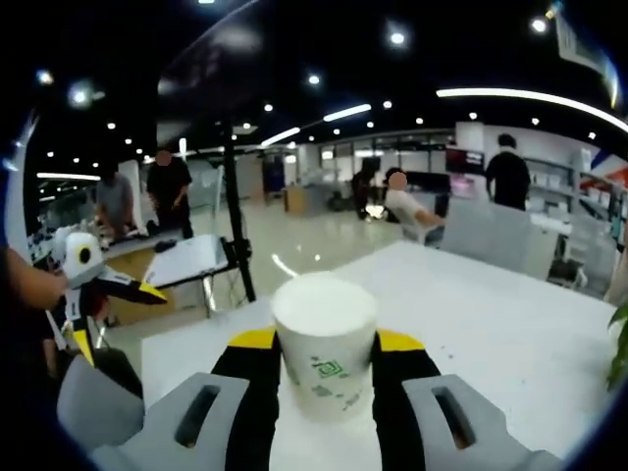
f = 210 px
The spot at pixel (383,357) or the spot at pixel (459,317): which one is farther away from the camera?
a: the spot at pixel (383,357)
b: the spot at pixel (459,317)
b: the spot at pixel (459,317)
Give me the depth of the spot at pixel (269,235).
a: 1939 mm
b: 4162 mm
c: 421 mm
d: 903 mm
b: 4162 mm
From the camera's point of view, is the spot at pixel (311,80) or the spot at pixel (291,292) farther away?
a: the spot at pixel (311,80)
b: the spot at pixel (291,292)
a: the spot at pixel (311,80)
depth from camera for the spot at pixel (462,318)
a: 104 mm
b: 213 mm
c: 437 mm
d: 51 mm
c: 437 mm
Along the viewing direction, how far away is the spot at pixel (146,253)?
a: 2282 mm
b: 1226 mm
b: 1226 mm
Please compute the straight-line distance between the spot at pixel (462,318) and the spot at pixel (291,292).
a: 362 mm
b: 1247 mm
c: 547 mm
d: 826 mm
c: 547 mm
